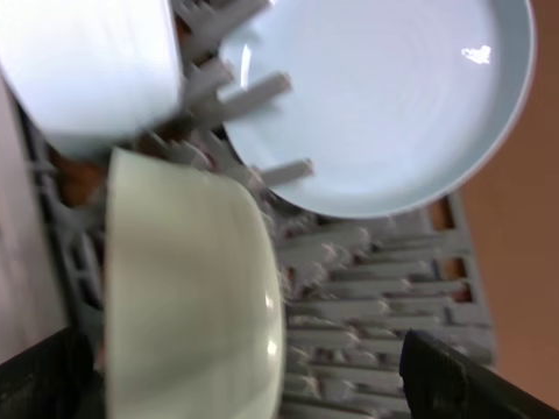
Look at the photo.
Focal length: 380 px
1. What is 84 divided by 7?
84 divided by 7 is 12.
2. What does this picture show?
A close, slightly blurry view shows pale dishes in a grey dish rack on a brown surface, with dark gripper fingertips at the bottom edge.
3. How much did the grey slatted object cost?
Can't tell from the photo.
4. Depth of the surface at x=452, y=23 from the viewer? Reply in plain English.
Looks like 23.7 cm.
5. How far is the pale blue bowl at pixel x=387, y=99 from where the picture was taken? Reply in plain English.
It's 25.5 cm away.
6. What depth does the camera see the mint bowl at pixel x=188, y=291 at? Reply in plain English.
I'd say 10.0 cm.
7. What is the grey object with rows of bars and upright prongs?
It is a dish rack.
